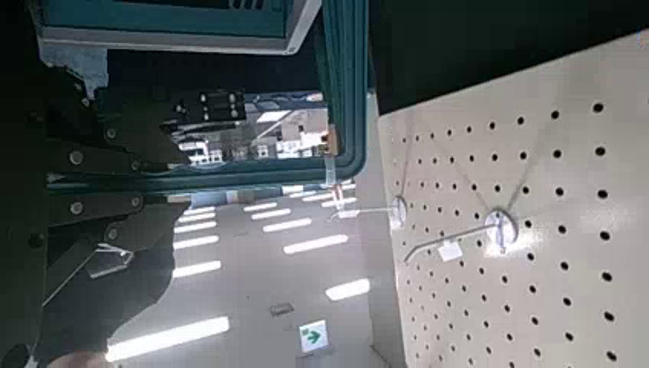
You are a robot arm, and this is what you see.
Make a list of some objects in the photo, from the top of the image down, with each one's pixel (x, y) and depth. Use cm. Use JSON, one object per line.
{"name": "white perforated pegboard", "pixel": [562, 144], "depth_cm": 24.2}
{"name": "metal pegboard hook", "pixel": [499, 224], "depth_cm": 30.4}

